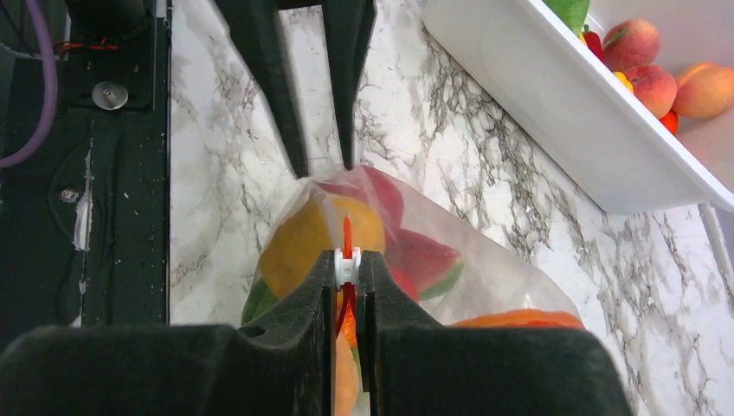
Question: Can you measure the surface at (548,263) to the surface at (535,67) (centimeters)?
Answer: 22.5

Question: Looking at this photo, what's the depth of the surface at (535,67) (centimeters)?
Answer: 39.5

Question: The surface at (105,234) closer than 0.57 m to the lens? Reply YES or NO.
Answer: YES

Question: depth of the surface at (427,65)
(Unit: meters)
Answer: 0.475

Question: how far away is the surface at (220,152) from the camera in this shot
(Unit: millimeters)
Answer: 374

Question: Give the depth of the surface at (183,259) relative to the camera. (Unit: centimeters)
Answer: 34.1

